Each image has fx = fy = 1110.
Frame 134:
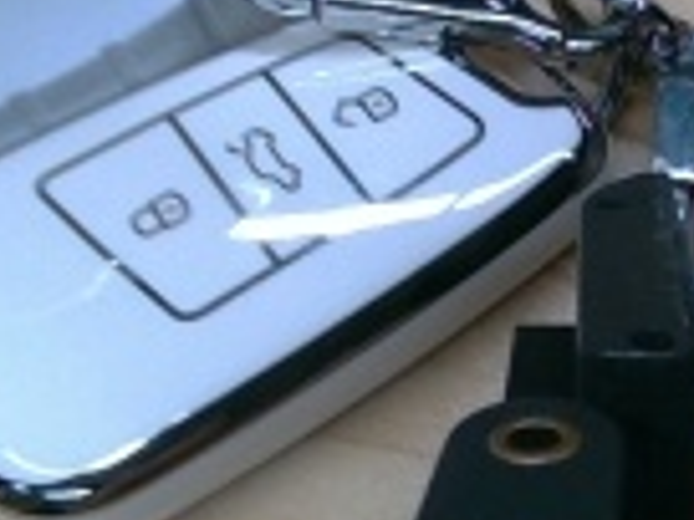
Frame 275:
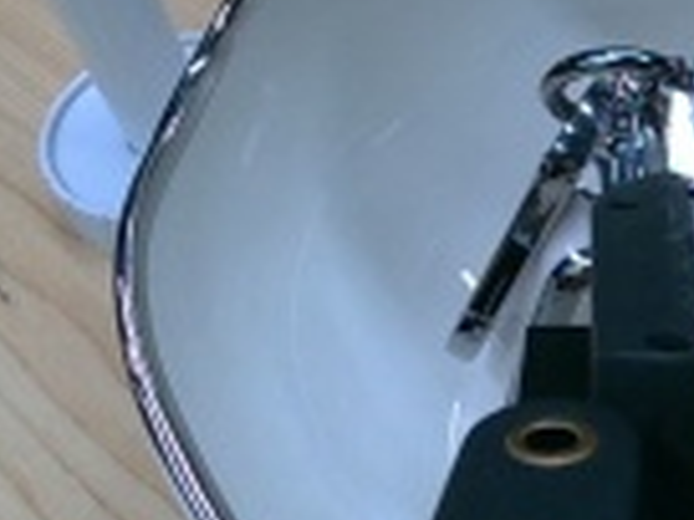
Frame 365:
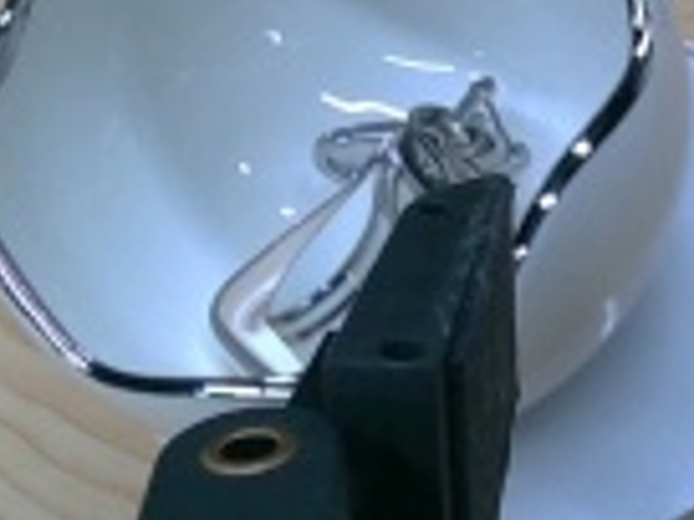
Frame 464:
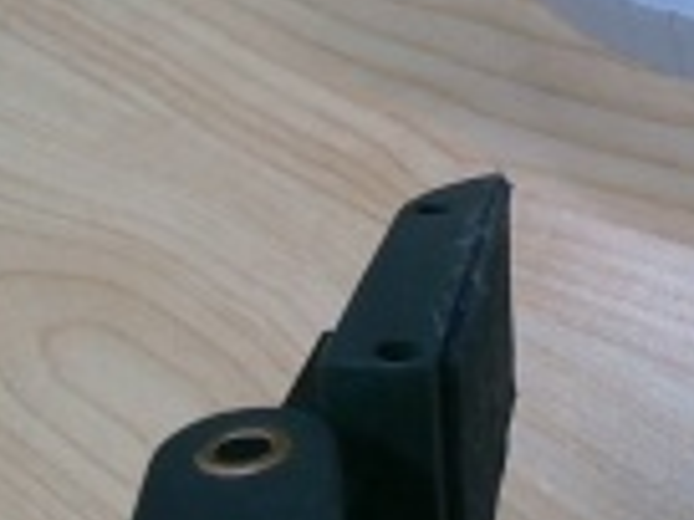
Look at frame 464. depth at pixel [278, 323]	0.188 m.
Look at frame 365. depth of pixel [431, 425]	0.076 m.
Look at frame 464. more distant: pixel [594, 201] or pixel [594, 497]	Pixel [594, 201].
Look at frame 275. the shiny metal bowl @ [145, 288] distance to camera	0.154 m.
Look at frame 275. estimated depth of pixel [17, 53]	0.320 m.
